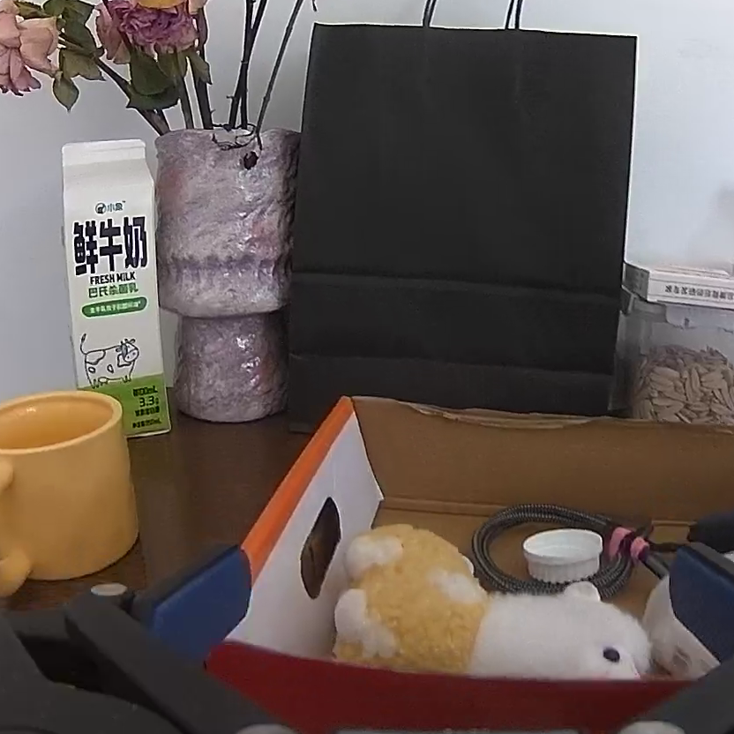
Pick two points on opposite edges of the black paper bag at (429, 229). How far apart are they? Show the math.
True size ≈ 25.0 cm
Endpoints: (294, 222), (625, 241)
Size in the image = √((625 − 294)² + (241 − 222)²) = 332 px
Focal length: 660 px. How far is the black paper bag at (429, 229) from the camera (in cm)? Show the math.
Depth = focal length × true size ÷ size in the image = 660 × 25.0 ÷ 332 = 49.7 cm
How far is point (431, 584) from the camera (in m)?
0.23
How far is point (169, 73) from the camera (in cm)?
42.9
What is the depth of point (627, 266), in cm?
49.6
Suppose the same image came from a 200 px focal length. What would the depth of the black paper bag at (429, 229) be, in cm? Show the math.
Depth = focal length × true size ÷ size in the image = 200 × 25.0 ÷ 332 = 15.1 cm
